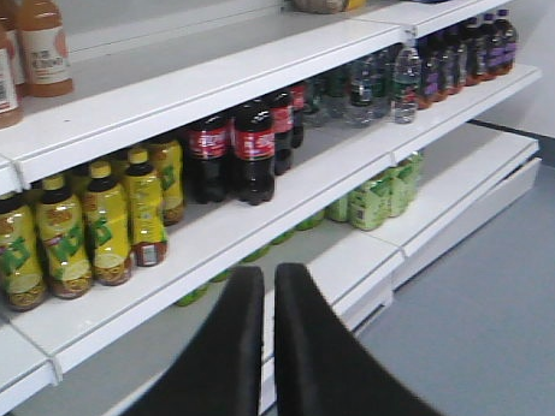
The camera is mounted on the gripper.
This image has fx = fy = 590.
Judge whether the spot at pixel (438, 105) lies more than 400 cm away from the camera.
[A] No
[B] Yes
A
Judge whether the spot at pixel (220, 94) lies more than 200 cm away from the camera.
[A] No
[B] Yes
A
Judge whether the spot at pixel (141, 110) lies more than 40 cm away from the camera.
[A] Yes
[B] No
A
